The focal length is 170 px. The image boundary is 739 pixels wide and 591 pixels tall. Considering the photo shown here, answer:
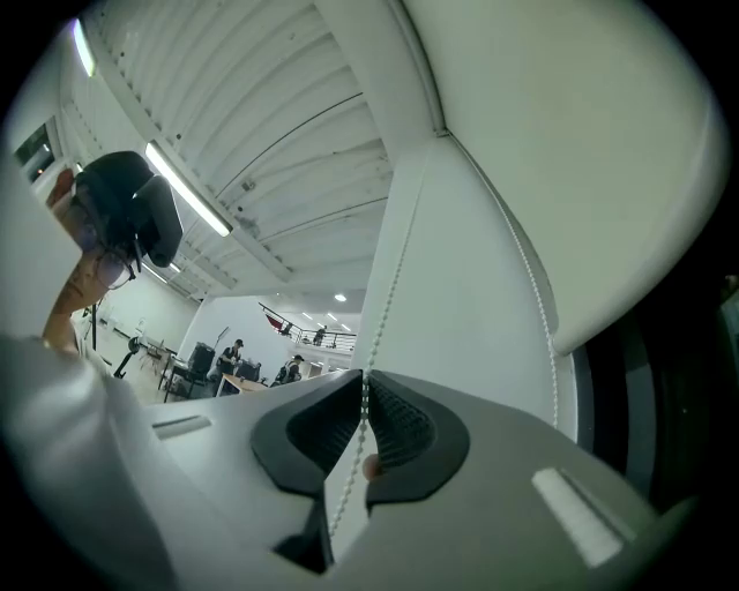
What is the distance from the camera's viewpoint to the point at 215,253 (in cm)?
217.9

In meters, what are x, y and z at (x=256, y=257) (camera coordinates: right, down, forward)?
(-1.324, -0.399, 1.830)

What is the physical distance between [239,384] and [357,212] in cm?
310.5

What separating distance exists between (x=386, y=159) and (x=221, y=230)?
151.9cm

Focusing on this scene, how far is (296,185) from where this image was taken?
1.18 meters

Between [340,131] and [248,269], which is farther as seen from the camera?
[248,269]

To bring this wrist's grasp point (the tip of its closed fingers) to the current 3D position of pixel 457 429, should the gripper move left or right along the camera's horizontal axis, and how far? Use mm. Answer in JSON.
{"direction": "right", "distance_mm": 38}

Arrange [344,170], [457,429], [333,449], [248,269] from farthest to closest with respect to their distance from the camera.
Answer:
[248,269]
[344,170]
[333,449]
[457,429]

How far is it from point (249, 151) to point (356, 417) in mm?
1673

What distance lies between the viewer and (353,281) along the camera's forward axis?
5.962 ft

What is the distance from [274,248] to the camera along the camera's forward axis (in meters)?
1.89

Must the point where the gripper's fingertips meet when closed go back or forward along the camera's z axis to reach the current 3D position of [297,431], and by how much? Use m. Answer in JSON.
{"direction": "back", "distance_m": 0.054}

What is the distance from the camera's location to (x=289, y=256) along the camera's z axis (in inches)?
77.26

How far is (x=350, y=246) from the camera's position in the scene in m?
1.65

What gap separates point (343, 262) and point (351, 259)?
11.9cm

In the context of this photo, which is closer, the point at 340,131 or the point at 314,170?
the point at 340,131

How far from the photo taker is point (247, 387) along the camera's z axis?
7.665 ft

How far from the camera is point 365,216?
1331 millimetres

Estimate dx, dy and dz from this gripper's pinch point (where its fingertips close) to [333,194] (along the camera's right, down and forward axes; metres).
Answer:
(-0.268, -0.795, 1.106)

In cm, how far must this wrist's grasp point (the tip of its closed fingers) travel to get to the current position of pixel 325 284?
190.1

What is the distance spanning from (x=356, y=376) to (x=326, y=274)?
1.98 m

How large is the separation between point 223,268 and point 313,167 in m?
2.67

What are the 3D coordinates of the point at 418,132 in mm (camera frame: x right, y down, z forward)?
(196, -636, 535)

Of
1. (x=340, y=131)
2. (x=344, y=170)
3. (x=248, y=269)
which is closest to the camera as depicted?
(x=340, y=131)

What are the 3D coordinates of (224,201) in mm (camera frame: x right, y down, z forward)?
(-1469, -920, 1348)

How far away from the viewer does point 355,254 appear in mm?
1726

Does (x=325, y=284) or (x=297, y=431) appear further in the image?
(x=325, y=284)
